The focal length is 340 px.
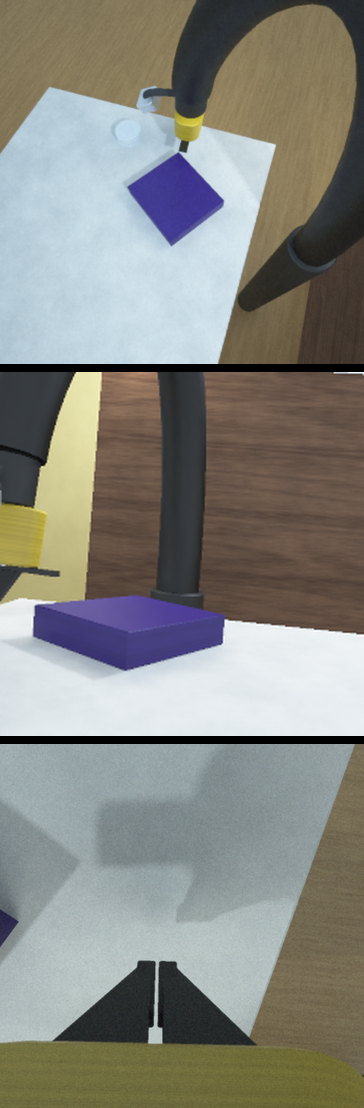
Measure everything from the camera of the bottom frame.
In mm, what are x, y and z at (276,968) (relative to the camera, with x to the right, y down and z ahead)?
(318, 142, 1163)

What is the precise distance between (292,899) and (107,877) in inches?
2.81

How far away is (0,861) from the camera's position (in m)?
0.114

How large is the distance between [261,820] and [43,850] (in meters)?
0.077

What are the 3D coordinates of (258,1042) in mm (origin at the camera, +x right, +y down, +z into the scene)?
(291, 445, 1312)

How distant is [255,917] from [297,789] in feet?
0.157

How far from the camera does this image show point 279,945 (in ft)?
0.470

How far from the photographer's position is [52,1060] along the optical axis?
0.055 metres

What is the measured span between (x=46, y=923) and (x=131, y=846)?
0.146 ft

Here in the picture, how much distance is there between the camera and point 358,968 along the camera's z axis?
1.204 metres

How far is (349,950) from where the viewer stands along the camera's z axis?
45.78 inches

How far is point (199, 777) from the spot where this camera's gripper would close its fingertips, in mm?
65

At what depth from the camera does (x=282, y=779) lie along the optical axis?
11.4cm

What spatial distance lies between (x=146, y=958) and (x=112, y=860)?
0.043 m

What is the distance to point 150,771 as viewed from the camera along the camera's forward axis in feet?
0.353

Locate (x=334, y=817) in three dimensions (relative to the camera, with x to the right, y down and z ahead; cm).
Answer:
(41.7, -29.7, 95.6)

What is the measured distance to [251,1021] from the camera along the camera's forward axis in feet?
0.526

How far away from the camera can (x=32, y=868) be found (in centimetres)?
11.7
